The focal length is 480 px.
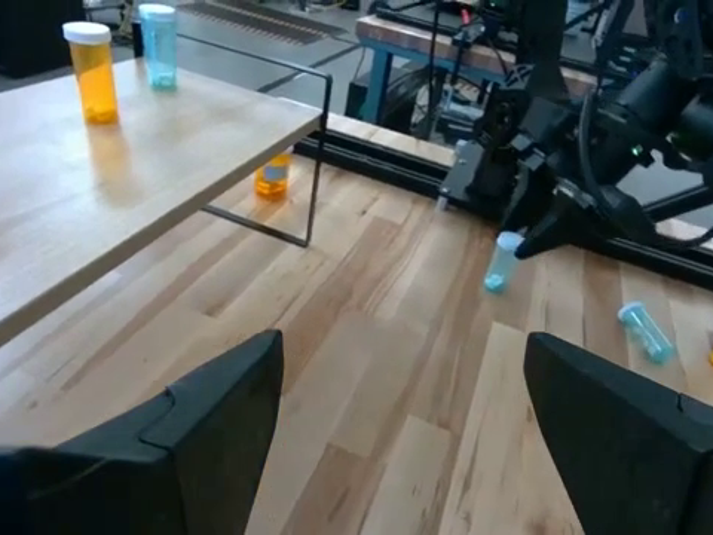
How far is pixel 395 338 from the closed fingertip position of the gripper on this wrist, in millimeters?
322

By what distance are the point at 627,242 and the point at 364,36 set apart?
1.279 metres

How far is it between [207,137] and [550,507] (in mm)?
355

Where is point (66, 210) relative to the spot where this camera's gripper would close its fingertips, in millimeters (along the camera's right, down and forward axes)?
(-168, -51, 151)

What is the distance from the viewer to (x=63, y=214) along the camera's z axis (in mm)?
257

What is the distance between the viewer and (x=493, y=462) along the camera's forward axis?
1.119 ft

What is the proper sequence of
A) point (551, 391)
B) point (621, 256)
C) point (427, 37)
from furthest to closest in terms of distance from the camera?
point (427, 37) > point (621, 256) > point (551, 391)

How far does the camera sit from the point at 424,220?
0.598 metres

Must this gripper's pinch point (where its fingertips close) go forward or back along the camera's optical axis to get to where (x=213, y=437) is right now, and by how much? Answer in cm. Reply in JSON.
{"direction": "back", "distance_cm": 4.2}

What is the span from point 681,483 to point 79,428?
1.154 ft

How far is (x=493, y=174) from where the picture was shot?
0.604 m

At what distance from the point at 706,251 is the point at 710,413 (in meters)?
0.666

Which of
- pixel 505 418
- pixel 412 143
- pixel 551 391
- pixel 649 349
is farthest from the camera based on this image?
pixel 412 143

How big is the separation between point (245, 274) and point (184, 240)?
0.082 m

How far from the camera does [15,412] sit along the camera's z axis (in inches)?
12.67

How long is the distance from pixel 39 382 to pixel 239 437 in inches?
13.27

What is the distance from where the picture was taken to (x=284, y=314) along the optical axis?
16.99 inches

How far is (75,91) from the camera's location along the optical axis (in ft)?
1.264

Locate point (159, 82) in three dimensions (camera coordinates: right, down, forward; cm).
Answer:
(-16.8, -15.8, 41.6)

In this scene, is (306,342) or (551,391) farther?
(306,342)

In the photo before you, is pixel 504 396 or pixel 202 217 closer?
pixel 504 396

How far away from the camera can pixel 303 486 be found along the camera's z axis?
31.0cm

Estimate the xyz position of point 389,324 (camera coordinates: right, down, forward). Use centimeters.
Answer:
(3.1, 5.2, 44.1)

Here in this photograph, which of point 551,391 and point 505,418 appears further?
point 505,418

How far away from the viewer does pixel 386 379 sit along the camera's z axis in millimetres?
389

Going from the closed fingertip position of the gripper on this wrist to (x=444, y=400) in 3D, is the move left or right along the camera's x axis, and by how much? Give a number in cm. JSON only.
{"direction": "right", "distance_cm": 5.7}

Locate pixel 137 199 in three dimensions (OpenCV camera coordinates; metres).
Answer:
(-0.125, -0.039, 0.278)
